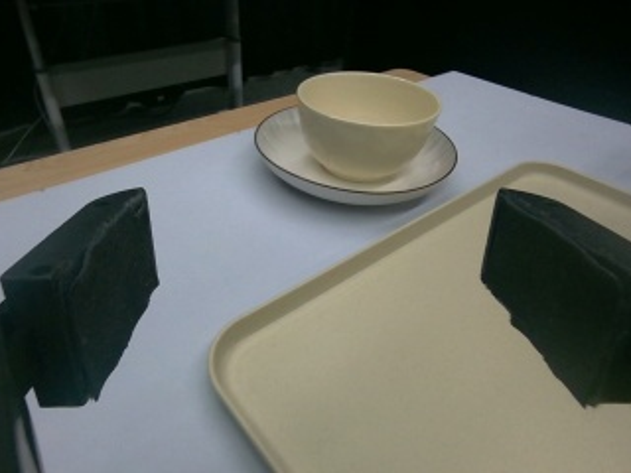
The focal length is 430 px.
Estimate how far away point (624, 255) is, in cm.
7.2
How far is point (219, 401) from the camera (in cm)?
21.7
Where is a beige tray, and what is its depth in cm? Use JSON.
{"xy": [379, 375], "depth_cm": 22.9}
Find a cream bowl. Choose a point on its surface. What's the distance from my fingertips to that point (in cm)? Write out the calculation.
Where the fingertips would meet: at (310, 218), depth ~ 10.8 cm
Cream bowl: at (379, 133), depth ~ 31.6 cm
Forward = object depth - fingertip depth = 31.6 - 10.8 = 20.8 cm
Right of the fingertips ~ 6.0 cm
Down from the fingertips ~ -7.2 cm
Straight-line distance = sqrt(forward**2 + right**2 + down**2) = sqrt(20.8**2 + 6.0**2 + (-7.2)**2) = 22.8 cm
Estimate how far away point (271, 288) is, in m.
0.281
